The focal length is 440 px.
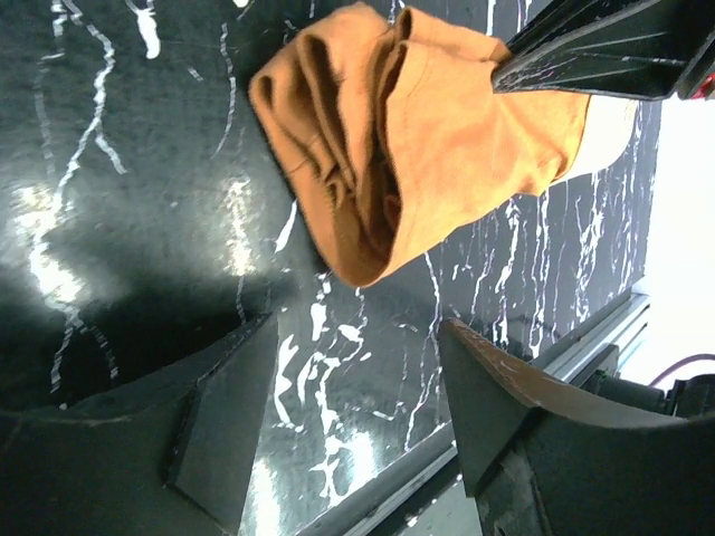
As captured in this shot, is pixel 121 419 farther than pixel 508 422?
No

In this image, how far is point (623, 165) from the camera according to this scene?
1.526 ft

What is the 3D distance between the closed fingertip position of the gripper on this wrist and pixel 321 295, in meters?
0.026

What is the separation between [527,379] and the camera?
0.092 m

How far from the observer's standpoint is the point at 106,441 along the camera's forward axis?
56 millimetres

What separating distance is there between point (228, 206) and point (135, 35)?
5.1cm

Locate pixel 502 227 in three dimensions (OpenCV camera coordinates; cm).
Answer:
(9.0, -2.8, 27.4)

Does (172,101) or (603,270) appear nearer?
(172,101)

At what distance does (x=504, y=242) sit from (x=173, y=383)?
236 mm

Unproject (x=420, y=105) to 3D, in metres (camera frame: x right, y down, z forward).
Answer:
(0.022, -0.060, 0.157)

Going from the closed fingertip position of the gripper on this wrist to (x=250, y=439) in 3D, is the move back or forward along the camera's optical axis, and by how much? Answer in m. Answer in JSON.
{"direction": "back", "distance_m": 0.020}

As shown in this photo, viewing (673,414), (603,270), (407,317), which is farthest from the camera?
(603,270)

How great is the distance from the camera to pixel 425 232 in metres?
0.172

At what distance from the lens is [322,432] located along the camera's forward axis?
17.9 centimetres

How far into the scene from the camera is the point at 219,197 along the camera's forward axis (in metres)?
0.134

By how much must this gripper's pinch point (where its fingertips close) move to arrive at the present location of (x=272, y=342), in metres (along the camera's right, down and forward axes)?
(-0.028, 0.005, 0.002)

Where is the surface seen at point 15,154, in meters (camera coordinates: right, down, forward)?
(-0.077, -0.026, 0.097)

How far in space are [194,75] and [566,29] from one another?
0.506 ft

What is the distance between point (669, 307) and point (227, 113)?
28.74 inches

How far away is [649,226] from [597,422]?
0.649 meters

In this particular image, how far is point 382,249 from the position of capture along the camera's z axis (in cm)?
16.7

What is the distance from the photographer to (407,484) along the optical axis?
246 millimetres

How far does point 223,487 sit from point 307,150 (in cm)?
10.4

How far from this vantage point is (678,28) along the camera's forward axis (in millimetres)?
172

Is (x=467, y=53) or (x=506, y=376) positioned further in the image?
(x=467, y=53)

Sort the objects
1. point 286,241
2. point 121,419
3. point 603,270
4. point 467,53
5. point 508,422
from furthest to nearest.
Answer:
point 603,270
point 467,53
point 286,241
point 508,422
point 121,419

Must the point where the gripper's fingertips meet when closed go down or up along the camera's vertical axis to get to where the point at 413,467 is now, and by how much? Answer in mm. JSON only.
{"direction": "down", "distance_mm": 93}
